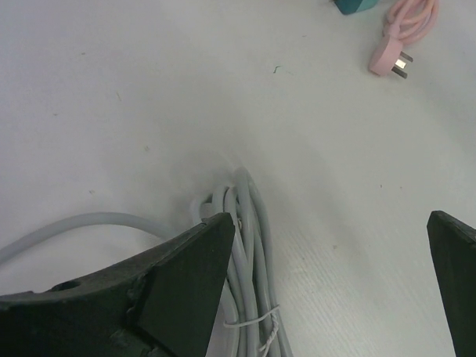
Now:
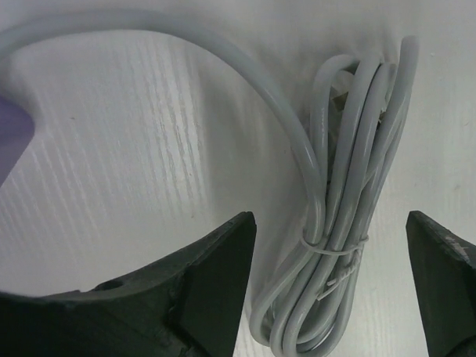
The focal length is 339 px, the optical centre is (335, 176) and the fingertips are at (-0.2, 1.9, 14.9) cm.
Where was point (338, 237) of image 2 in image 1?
[251, 310]
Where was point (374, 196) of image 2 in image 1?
[266, 273]
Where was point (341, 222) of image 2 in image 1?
[247, 296]
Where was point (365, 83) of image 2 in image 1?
[219, 206]
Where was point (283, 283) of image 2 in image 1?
[230, 356]
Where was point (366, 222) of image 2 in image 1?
[270, 294]
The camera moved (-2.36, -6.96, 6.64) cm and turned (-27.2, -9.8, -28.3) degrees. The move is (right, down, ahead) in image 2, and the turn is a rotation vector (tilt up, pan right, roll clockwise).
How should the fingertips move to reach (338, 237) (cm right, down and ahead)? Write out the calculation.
Match in image 1: (251, 310)
Lens distortion: small
With the camera's turn undone = (251, 310) rotated by (27.2, 9.8, 28.3) degrees = (300, 109)
Disparity in y = 109 − 237 = -128 px
Pixels from centre = 109 − 176 = -67 px
Depth = (focal length × move down − pixels from centre × move ahead) ÷ disparity = (339 × (-6.96) − (-67) × 6.64) ÷ (-128) = (-2359.44 − (-444.88)) ÷ (-128) = -1914.56 ÷ (-128) = 15.0 cm
Right of the camera = (x − centre x) × depth ÷ focal length = (338 − 335) × 15.0 ÷ 339 = 0.1 cm
Down from the camera = (y − centre y) × depth ÷ focal length = (237 − 176) × 15.0 ÷ 339 = 2.7 cm
From the fingertips = (right, down, depth) − fingertips = (0.1, 2.7, 15.0) − (-0.2, 1.9, 14.9) = (0.3, 0.8, 0.1) cm
Between the fingers? yes
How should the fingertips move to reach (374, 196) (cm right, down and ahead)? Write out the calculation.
Match in image 1: (266, 273)
Lens distortion: small
With the camera's turn undone = (266, 273) rotated by (27.2, 9.8, 28.3) degrees = (326, 85)
Disparity in y = 85 − 196 = -111 px
Pixels from centre = 85 − 176 = -91 px
Depth = (focal length × move down − pixels from centre × move ahead) ÷ disparity = (339 × (-6.96) − (-91) × 6.64) ÷ (-111) = (-2359.44 − (-604.24)) ÷ (-111) = -1755.2 ÷ (-111) = 15.8 cm
Right of the camera = (x − centre x) × depth ÷ focal length = (374 − 335) × 15.8 ÷ 339 = 1.8 cm
Down from the camera = (y − centre y) × depth ÷ focal length = (196 − 176) × 15.8 ÷ 339 = 0.9 cm
From the fingertips = (right, down, depth) − fingertips = (1.8, 0.9, 15.8) − (-0.2, 1.9, 14.9) = (2.0, -1.0, 0.9) cm
Between the fingers? maybe
